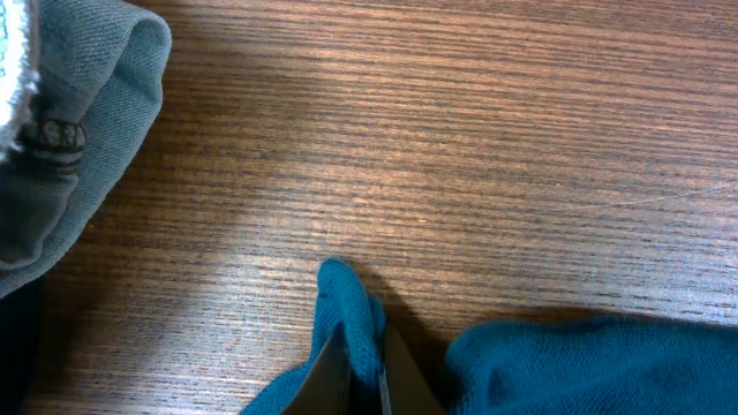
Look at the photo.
Along the camera's viewing axis, the spot at (x=716, y=368) is 10 cm out.
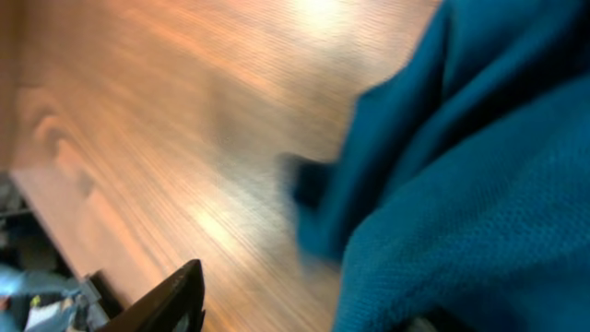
Along the camera's viewing axis, the spot at (x=328, y=21) is 22 cm out.
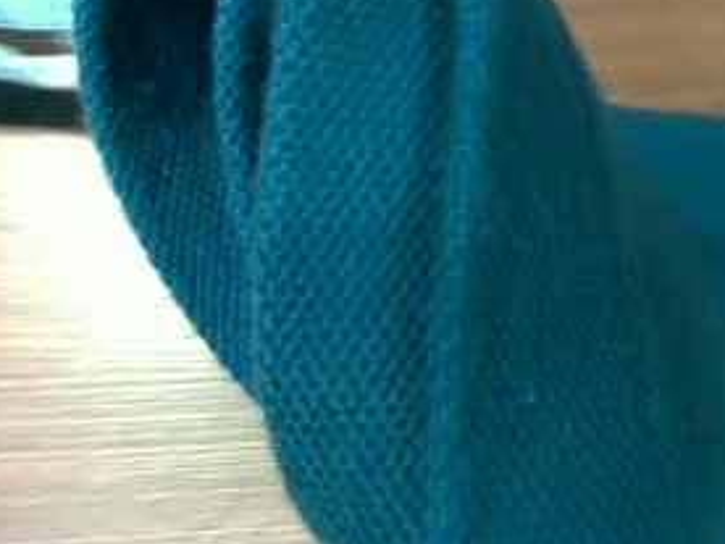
Along the camera's viewing axis, the spot at (x=145, y=390) is 33 cm out.
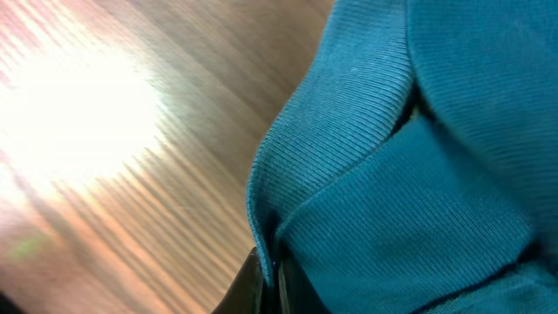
Along the camera's viewing axis, the spot at (x=180, y=152) is 19 cm out.
